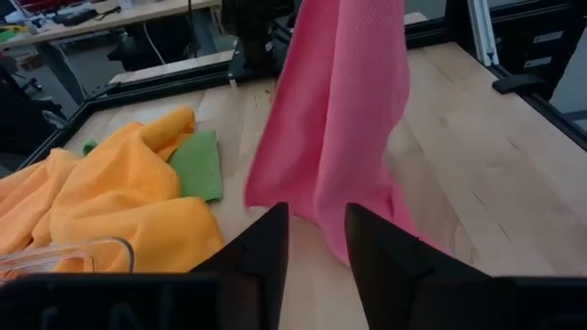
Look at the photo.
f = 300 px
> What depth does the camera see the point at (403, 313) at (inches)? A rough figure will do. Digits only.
3
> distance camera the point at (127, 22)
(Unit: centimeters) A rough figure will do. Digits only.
158
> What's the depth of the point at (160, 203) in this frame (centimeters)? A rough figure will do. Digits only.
29
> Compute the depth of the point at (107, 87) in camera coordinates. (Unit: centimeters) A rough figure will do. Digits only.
64
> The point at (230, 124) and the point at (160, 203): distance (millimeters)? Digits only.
214
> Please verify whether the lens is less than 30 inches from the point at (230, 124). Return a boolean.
True
